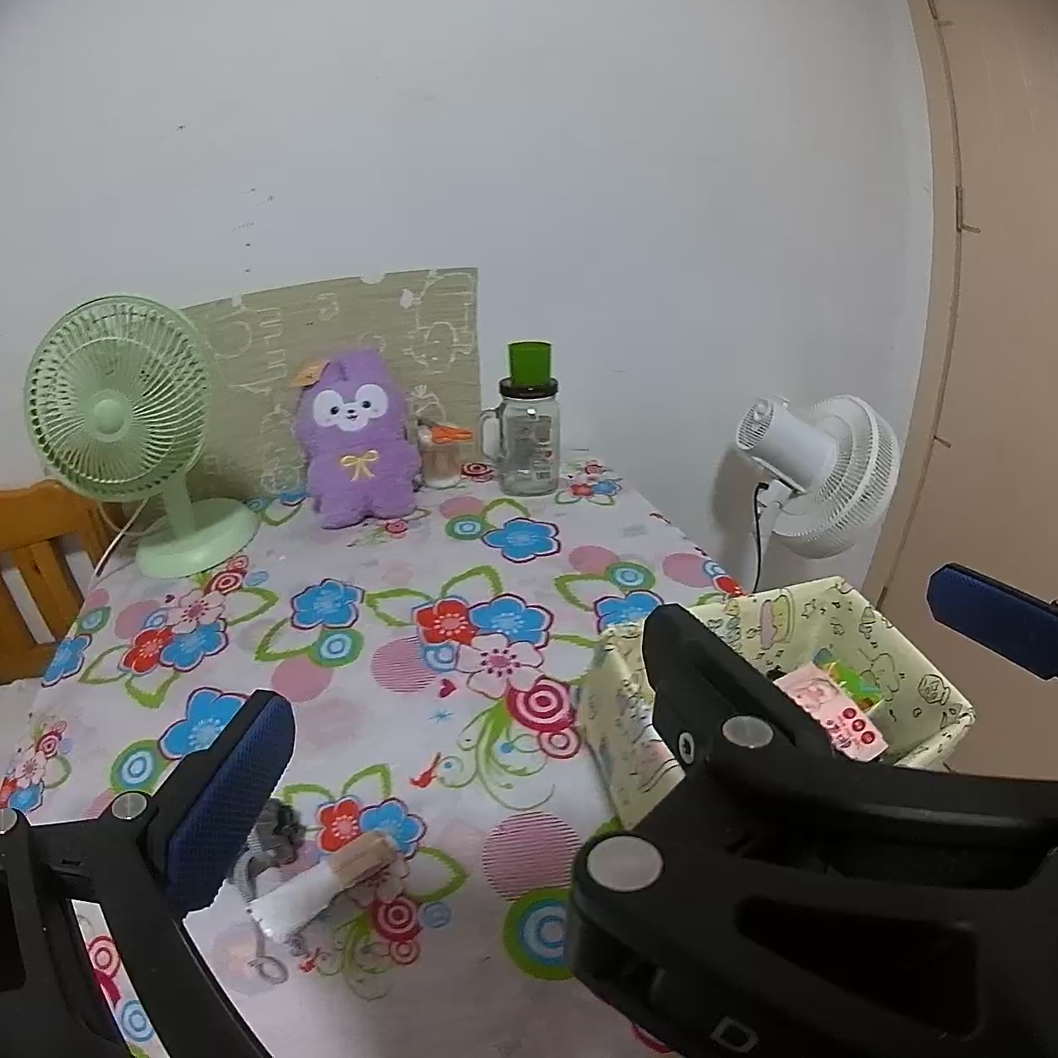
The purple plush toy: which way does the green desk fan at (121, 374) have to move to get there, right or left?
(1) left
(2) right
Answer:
(2)
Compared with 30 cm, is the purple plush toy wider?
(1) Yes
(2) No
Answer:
(2)
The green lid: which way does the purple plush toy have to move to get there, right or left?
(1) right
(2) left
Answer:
(1)
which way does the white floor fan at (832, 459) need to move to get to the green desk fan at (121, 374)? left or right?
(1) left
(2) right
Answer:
(1)
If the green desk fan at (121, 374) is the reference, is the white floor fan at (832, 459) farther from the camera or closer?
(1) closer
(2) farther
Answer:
(2)
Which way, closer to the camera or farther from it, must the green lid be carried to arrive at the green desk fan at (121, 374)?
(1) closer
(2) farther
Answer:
(1)
